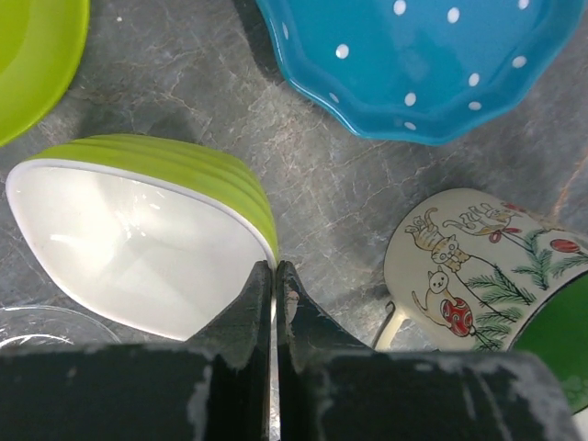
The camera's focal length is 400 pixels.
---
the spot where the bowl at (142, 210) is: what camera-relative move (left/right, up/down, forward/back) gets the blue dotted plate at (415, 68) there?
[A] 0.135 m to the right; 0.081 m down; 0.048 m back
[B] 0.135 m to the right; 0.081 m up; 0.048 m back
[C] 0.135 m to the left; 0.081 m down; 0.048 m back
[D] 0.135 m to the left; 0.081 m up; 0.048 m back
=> C
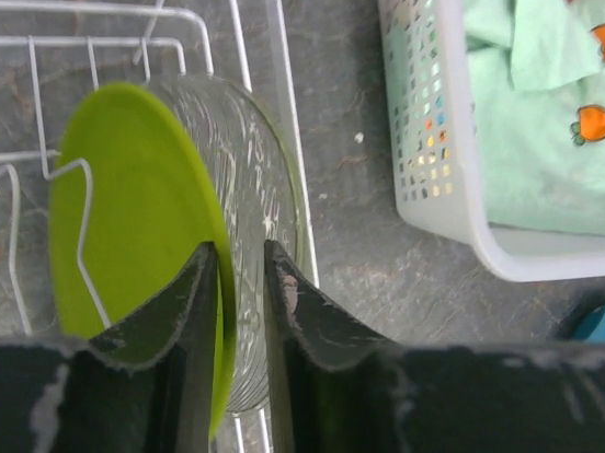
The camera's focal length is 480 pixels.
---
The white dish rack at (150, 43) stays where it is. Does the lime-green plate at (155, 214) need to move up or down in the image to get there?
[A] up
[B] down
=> A
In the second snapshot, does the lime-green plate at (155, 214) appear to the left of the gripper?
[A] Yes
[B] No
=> A
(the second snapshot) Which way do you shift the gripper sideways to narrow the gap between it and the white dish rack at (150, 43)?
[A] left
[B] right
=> A
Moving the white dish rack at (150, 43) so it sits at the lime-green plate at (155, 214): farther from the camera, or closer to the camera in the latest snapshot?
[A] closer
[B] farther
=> A
